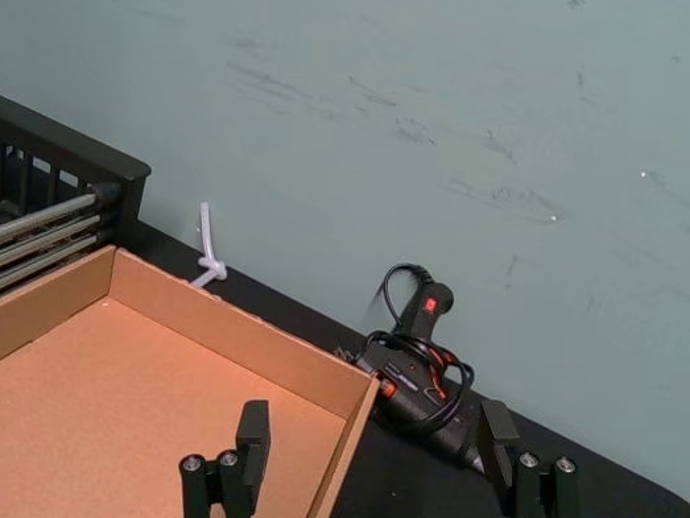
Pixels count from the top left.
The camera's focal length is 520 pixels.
Input: Which is at less depth: point (180, 508) or point (578, 95)?
Output: Point (180, 508)
Input: Checking: how far is point (181, 451) from my camera right now, in centimetres? Write numbers in words.
Output: Twenty-eight centimetres
Input: the camera and point (666, 315) less than 59 centimetres apart? Yes or no?
Output: Yes
Input: How far is point (434, 377) from where the picture was taken, in centimetres? Write numbers in words.
Output: Thirty-five centimetres
